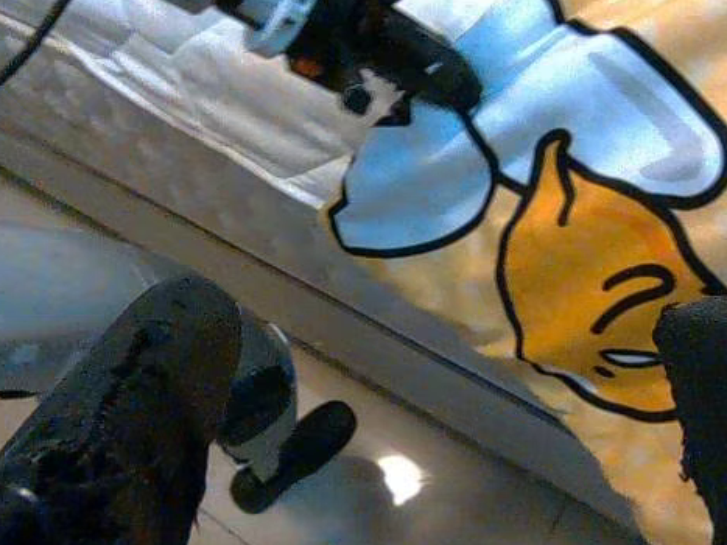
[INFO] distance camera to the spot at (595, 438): 12.7 in
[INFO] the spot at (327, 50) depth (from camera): 10.6 in
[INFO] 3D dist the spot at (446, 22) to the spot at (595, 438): 9.2 in
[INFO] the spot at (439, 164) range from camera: 13.0 in
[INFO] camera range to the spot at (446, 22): 13.1 in
